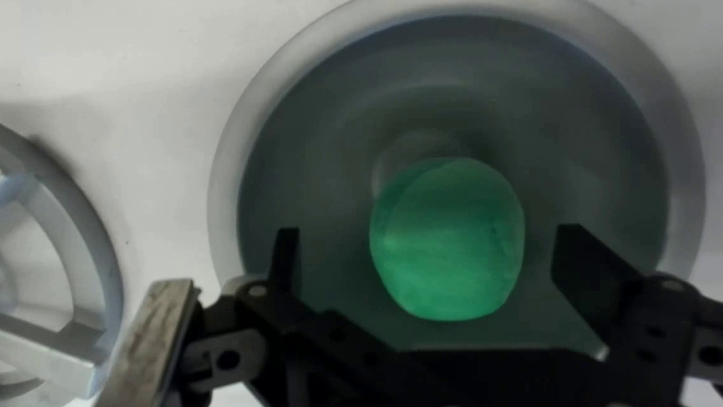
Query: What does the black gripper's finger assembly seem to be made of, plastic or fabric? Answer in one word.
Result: Plastic
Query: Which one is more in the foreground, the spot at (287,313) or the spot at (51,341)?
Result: spot at (287,313)
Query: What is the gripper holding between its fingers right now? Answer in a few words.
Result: Nothing, the gripper is open
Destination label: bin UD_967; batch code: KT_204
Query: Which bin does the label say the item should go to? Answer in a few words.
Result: Bin UD_967
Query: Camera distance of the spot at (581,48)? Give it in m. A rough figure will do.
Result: 0.14
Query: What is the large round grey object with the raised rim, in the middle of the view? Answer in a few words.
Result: A round bowl or dish
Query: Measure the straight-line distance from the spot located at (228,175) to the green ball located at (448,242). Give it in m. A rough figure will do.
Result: 0.08
